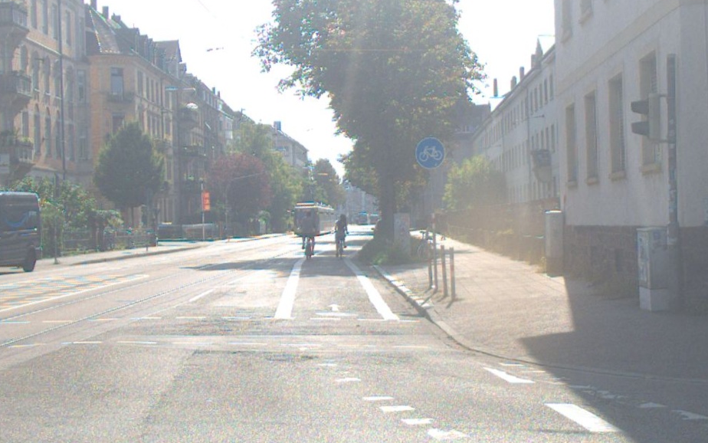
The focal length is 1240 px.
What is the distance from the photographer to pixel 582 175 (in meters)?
25.2

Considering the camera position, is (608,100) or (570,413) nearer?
(570,413)

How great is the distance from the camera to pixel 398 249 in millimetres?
39013

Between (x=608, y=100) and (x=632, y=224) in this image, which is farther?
(x=608, y=100)

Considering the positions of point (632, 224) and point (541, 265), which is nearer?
point (632, 224)

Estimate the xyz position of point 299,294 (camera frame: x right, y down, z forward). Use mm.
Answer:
(-1099, 1400, 24812)

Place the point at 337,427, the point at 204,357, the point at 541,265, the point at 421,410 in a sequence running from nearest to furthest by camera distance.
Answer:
the point at 337,427 → the point at 421,410 → the point at 204,357 → the point at 541,265

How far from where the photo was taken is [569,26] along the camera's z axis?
88.4ft

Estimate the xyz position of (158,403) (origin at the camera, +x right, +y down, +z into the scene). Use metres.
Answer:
(-1.62, 1.44, 10.31)

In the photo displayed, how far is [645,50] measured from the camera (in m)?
18.6

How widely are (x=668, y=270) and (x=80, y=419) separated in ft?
32.3

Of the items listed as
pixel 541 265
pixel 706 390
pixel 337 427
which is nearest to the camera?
pixel 337 427

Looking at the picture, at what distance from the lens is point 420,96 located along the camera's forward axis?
45.3 m

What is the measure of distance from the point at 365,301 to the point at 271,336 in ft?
23.9

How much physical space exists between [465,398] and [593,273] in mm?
12835

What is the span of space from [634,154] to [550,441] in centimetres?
1242

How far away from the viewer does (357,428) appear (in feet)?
28.5

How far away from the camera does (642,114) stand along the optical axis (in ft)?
62.3

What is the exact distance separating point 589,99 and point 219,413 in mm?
16276

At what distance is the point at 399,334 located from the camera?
16594 mm

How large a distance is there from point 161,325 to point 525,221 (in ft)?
68.5

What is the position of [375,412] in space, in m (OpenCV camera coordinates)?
(0.16, 1.42, 9.63)

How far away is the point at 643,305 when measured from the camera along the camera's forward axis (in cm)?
1745
